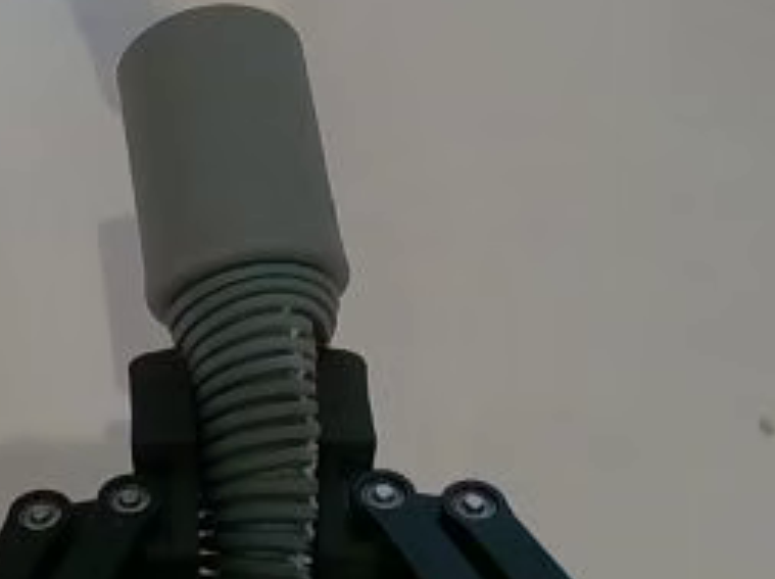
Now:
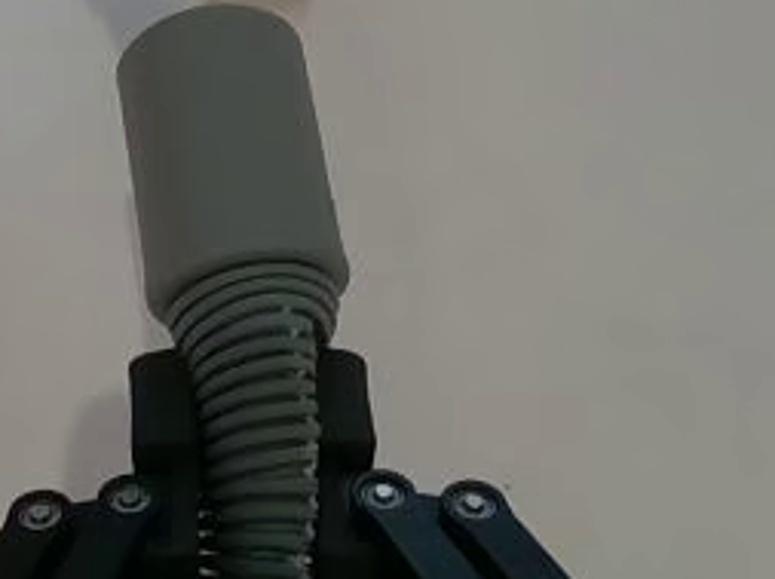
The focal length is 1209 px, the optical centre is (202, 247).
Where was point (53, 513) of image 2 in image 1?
on the gripper
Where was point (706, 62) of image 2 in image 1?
[666, 148]
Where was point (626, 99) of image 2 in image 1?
[590, 173]
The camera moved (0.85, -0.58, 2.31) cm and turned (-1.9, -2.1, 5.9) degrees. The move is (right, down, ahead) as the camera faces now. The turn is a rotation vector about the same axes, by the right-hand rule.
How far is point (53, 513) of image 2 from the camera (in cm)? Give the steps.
Same point in image 1: it moves with the camera, so can't triangulate
Depth by eye ≈ 15.3 cm
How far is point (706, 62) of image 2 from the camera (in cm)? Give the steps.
Same point in image 1: (666, 148)
Lens distortion: small
With the camera's turn undone = (666, 148) rotated by (1.9, 2.1, -5.9) degrees = (704, 55)
Shift in y = 55 − 62 = -7 px, too small to triangulate
Depth by eye ≈ 38.0 cm
